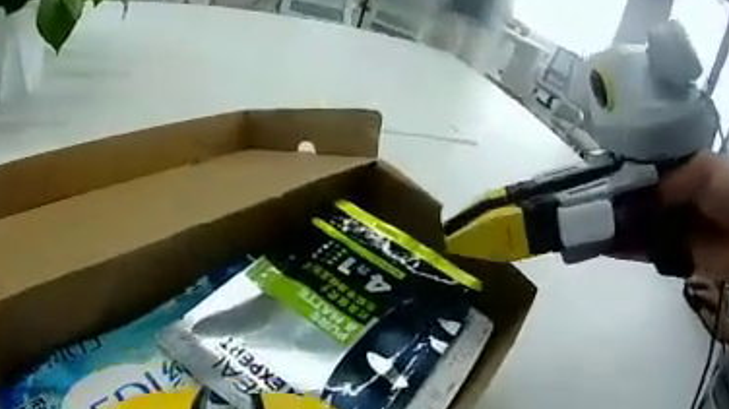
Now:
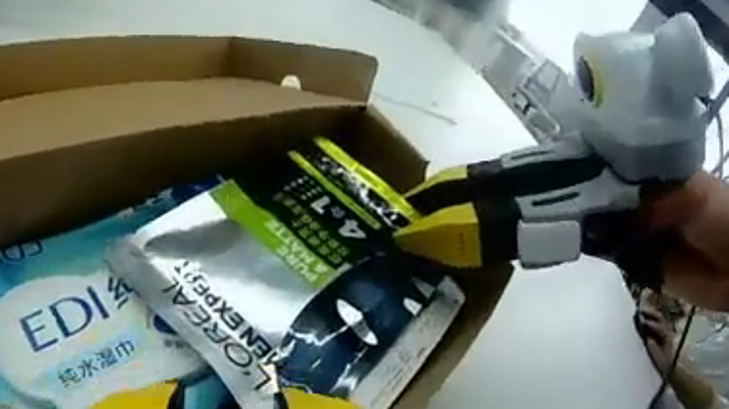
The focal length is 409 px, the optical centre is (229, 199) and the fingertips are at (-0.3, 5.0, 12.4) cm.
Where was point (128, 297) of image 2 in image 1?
[182, 377]
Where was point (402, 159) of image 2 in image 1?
[418, 207]
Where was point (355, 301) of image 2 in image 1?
[384, 351]
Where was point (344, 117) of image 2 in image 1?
[358, 176]
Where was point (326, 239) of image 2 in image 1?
[354, 298]
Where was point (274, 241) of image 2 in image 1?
[306, 308]
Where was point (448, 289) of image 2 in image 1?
[476, 320]
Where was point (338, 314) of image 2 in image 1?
[369, 366]
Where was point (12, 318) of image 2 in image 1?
[83, 406]
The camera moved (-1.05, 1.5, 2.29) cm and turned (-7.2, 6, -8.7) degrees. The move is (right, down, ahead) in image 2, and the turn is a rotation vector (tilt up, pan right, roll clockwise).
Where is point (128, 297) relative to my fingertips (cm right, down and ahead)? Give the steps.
Same point in image 1: (182, 377)
Lens distortion: too large to triangulate
Estimated depth: about 16.7 cm
Right of the camera: about -4.3 cm
Down from the camera: about 4.2 cm
From the fingertips = (right, down, depth) - fingertips = (-4.3, 4.2, 16.7) - (-0.3, 5.0, 12.4) = (-4.0, -0.8, 4.3) cm
Between the fingers? no
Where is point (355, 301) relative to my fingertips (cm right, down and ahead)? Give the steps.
Same point in image 1: (384, 351)
Lens distortion: too large to triangulate
Estimated depth: about 17.6 cm
Right of the camera: about 5.7 cm
Down from the camera: about 4.6 cm
From the fingertips = (right, down, depth) - fingertips = (5.7, 4.6, 17.6) - (-0.3, 5.0, 12.4) = (6.0, -0.4, 5.2) cm
Between the fingers? no
